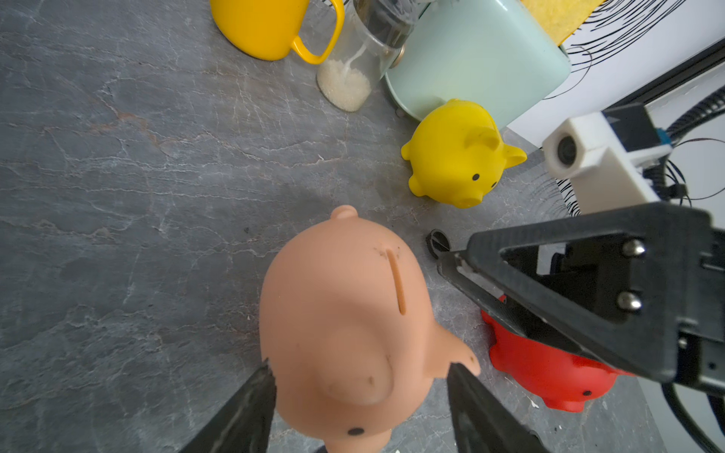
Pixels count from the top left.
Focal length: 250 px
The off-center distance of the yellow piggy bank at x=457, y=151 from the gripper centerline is 10.2 cm right.
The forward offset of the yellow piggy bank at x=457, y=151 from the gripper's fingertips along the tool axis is 21.0 cm.
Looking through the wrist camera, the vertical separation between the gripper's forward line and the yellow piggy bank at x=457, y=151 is 3.5 cm up.
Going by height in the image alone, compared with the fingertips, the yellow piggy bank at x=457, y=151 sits higher.
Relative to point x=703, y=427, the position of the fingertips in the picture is higher.
